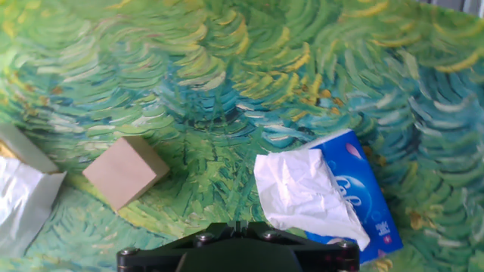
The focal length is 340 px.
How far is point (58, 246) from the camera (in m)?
0.442
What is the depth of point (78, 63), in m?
0.440
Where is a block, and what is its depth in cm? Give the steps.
Pixel: (128, 168)
Edges: (101, 192), (152, 148)
Size in the image = √((152 − 101)² + (192 − 148)²) = 67 px
Actual size ≈ 7.7 cm
Depth = focal length × actual size / size in the image = 340 × 7.7 / 67 = 39.1 cm
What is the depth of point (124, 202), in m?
0.378
